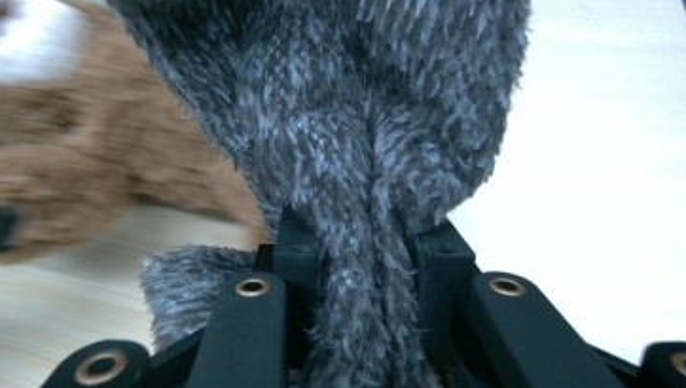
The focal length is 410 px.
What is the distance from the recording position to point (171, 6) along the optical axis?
82mm

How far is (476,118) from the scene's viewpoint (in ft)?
0.278

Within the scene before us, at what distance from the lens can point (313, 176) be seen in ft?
0.278

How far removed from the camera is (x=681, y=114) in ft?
0.949

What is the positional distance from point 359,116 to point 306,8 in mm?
26

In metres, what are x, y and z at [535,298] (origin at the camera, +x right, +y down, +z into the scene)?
(0.032, 0.018, 0.071)

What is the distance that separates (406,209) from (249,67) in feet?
0.154

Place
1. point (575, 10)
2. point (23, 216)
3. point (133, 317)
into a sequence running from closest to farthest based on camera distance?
point (23, 216), point (133, 317), point (575, 10)

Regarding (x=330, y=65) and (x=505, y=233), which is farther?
(x=505, y=233)

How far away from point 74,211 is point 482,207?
238 mm

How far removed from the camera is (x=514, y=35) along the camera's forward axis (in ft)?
0.264

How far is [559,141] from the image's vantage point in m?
0.286

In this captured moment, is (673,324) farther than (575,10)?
No

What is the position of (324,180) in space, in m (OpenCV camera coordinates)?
(-0.004, -0.003, 0.084)

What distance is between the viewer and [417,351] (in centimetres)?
8.1

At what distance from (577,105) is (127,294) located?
33.2cm

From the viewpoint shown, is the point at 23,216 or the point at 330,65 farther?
the point at 23,216

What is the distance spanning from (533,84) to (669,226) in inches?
5.33

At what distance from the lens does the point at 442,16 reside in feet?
0.258

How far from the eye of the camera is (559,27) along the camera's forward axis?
14.14 inches

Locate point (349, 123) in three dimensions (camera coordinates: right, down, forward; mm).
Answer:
(1, -15, 89)

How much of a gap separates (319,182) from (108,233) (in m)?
0.250

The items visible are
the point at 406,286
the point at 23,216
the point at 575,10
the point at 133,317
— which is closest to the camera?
the point at 406,286
